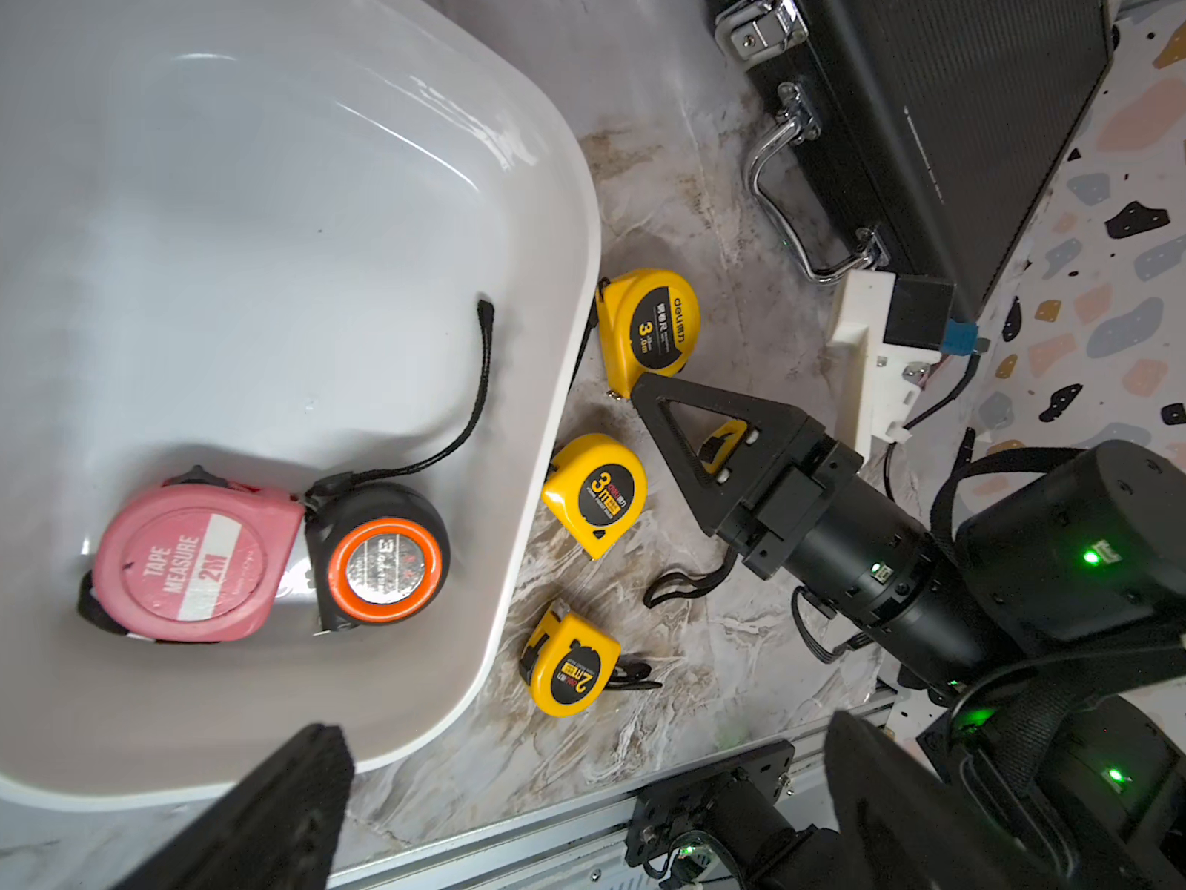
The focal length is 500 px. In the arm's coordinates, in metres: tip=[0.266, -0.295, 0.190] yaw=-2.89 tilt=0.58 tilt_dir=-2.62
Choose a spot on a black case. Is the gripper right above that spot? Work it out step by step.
Black case: pixel (949, 90)
Where the gripper would land: (399, 487)
Gap right in the image ≈ 0.289 m
Gap up in the image ≈ 0.168 m
Image right, in the arm's axes = (cos(yaw), sin(yaw)) = (cos(-2.89), sin(-2.89)) = (-0.969, -0.249)
Image up, in the arm's axes = (-sin(yaw), cos(yaw)) = (0.249, -0.969)
Move = gap right × image right + gap up × image up = 0.289 × (-0.969, -0.249) + 0.168 × (0.249, -0.969) = (-0.238, -0.235) m
New position = tip + move = (0.266, -0.295) + (-0.238, -0.235) = (0.028, -0.530) m
Distance to move = √((-0.238)² + (-0.235)²) = 0.334 m
Lined up (within 0.02 m)? 0.334 ≥ 0.02, so no
